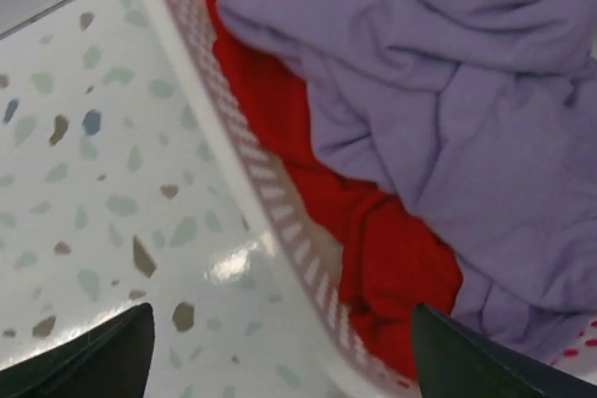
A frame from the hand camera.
Input: To look directly at the purple cloth at (x=459, y=93), should a person facing the camera head-on turn left or right?
Output: left
Input: Pushing the purple cloth at (x=459, y=93) from its left side in the image, would it travel toward the edge or the middle of the photo?
Output: the edge
